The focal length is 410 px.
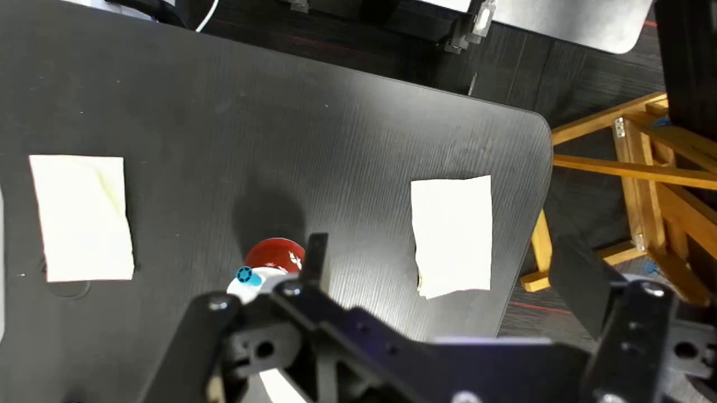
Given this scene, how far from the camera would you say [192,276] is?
56.2 centimetres

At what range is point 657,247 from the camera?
1509 mm

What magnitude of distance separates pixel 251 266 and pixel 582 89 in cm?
143.5

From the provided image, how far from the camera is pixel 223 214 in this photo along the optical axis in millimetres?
539

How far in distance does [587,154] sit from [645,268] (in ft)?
1.812

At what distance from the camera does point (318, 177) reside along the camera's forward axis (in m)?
0.531

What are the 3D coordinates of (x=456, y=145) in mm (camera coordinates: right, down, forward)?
(122, -75, 528)

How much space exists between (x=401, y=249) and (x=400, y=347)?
1.592 ft

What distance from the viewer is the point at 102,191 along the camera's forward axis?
20.24 inches

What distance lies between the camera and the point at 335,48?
1.369 m

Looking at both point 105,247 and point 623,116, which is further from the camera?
point 623,116

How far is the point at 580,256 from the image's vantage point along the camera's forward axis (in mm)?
138

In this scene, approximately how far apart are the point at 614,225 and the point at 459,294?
4.369ft

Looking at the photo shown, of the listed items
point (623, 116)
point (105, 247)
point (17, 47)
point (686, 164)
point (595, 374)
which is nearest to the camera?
point (595, 374)

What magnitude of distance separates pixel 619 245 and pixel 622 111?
53.9cm

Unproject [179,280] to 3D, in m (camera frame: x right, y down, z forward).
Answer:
(-0.250, 0.106, 0.563)

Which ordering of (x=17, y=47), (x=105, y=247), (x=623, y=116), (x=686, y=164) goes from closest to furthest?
1. (x=17, y=47)
2. (x=105, y=247)
3. (x=686, y=164)
4. (x=623, y=116)

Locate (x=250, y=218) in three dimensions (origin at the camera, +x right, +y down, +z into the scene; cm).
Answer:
(-14.7, 2.0, 54.2)

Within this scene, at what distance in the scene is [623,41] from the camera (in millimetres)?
493

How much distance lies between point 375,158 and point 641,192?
137.9 centimetres

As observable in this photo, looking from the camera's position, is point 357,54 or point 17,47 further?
point 357,54

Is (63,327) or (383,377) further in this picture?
(63,327)

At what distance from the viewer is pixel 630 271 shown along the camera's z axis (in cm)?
165.8
